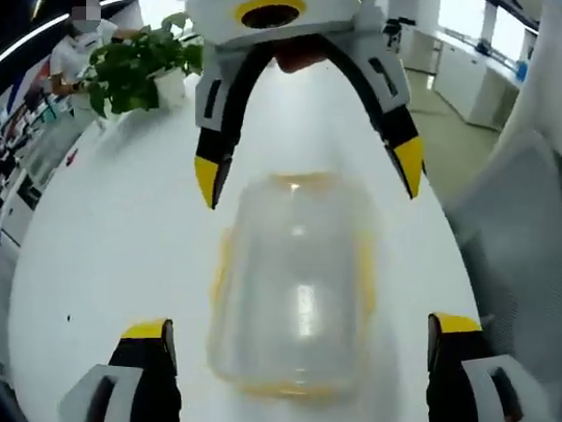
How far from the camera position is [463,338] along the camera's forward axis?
5.6 centimetres

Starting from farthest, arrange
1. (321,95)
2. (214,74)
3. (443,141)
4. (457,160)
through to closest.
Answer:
1. (443,141)
2. (457,160)
3. (321,95)
4. (214,74)

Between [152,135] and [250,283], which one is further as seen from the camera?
[152,135]

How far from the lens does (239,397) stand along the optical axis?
153 mm

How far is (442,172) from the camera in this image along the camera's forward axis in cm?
131.6

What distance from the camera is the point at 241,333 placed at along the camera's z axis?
0.193m

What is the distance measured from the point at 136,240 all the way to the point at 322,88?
1.632ft

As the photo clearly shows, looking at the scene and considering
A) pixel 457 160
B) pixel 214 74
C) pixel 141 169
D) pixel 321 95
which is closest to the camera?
pixel 214 74

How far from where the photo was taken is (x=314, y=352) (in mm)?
174

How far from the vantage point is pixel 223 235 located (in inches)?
10.29

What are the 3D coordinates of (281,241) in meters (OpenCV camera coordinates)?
(0.000, 0.034, 0.247)

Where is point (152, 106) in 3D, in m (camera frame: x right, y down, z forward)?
(-0.357, -0.284, 0.478)

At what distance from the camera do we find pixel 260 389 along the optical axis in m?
0.157

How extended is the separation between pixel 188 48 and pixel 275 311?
24.60 inches

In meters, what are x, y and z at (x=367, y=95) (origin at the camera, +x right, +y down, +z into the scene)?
(0.052, -0.073, 0.117)

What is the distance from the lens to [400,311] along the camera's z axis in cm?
18.3

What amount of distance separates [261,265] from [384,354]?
0.160m

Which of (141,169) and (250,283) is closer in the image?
(250,283)

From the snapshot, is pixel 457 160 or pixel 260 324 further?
pixel 457 160

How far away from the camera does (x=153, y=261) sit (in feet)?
0.826

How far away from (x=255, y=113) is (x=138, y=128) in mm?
364

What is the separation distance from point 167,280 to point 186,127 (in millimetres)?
344

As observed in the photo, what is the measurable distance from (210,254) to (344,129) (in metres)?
0.295
